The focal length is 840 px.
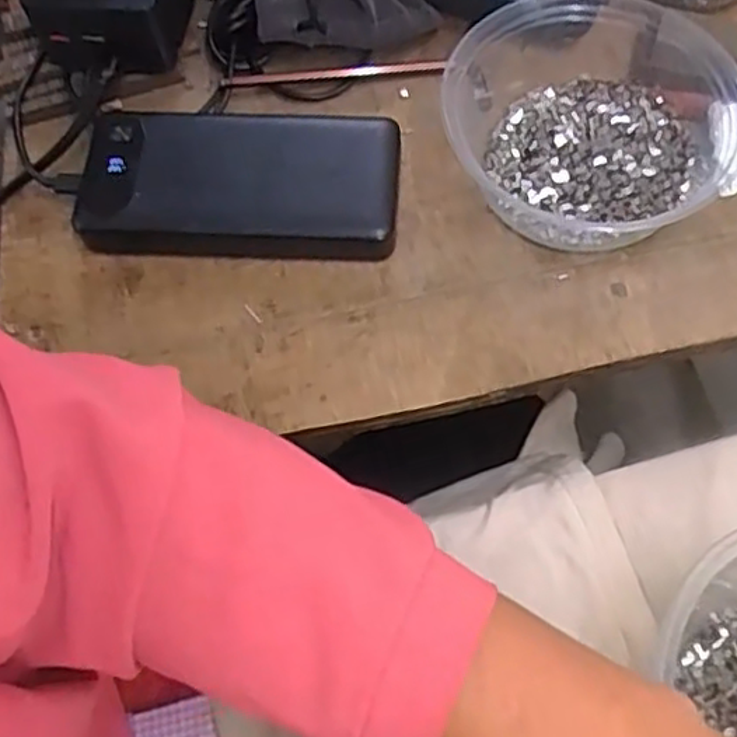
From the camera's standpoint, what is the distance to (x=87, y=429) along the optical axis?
0.23 m

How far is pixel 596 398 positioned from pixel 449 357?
0.652 ft

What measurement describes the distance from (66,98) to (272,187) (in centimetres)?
14.0

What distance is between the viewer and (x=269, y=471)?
26.1 cm

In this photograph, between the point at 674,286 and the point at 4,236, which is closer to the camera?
the point at 674,286

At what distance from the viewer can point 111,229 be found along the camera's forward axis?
401 mm

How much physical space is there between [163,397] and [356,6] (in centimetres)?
26.5

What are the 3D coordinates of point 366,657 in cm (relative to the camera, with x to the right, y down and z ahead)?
(0.0, 7.5, 22.7)

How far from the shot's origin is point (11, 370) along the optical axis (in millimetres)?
237

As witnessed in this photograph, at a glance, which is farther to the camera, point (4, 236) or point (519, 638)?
point (4, 236)

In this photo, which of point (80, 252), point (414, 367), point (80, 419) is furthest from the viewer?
point (80, 252)

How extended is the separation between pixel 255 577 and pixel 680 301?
0.818 feet

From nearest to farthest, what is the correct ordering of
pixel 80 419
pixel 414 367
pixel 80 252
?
pixel 80 419 < pixel 414 367 < pixel 80 252

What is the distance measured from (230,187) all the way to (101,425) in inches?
7.97

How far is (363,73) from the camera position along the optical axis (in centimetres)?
45.5

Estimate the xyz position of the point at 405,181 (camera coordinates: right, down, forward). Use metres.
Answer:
(0.019, -0.098, 0.434)

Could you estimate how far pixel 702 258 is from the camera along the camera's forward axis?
39.9cm

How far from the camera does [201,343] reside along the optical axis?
0.40m

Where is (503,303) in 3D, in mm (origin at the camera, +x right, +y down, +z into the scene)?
(64, -31, 397)

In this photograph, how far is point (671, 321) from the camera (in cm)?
38.3

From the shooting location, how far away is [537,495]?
1.294 ft

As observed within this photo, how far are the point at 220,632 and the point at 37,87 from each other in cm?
34.8
